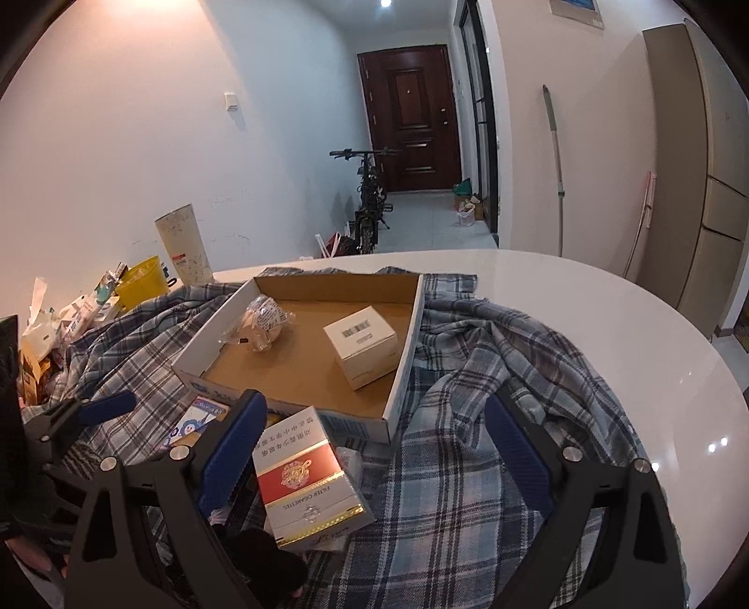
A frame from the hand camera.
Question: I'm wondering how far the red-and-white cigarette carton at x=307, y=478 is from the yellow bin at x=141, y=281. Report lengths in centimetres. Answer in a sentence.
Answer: The real-world distance between the yellow bin at x=141, y=281 and the red-and-white cigarette carton at x=307, y=478 is approximately 50.7 cm.

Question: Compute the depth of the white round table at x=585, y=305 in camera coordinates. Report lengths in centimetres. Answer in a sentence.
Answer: The z-distance from the camera to the white round table at x=585, y=305 is 30.5 cm.

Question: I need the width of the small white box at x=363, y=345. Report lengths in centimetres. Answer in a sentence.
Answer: To fit around the small white box at x=363, y=345, the fingers should spread 5.5 cm.

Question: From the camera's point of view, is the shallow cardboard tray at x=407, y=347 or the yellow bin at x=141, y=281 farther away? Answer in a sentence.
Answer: Of the two, the yellow bin at x=141, y=281 and the shallow cardboard tray at x=407, y=347, the farther is the yellow bin.

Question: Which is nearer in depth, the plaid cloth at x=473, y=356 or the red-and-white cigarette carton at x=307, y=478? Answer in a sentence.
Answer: Of the plaid cloth at x=473, y=356 and the red-and-white cigarette carton at x=307, y=478, the lower depth value goes to the red-and-white cigarette carton.

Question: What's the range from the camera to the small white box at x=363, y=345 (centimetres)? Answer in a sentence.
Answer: The depth of the small white box at x=363, y=345 is 23.6 cm.

